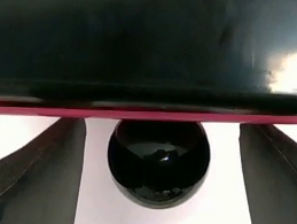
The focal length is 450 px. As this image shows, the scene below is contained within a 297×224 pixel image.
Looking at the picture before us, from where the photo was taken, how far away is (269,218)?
0.371 feet

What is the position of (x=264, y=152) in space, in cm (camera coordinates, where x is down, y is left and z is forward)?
(1.0, -3.0, 11.7)

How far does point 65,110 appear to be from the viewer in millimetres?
111

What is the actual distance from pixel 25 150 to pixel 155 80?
0.04 meters

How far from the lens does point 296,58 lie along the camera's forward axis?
0.10 m

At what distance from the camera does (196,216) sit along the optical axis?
281 mm

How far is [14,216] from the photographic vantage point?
0.279ft

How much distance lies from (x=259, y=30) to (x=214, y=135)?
0.574 feet

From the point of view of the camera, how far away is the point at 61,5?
4.07 inches

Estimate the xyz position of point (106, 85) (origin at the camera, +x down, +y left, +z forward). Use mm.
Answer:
(-6, 10, 104)

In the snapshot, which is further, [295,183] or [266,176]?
[266,176]

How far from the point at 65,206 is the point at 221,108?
0.169 ft

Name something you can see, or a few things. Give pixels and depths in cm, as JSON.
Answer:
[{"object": "round black knob", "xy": [158, 160], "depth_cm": 13.3}]

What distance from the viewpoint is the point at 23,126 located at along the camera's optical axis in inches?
11.67

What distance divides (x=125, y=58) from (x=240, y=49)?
0.086 ft

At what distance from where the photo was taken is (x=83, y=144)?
153 mm

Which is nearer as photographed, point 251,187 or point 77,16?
point 77,16
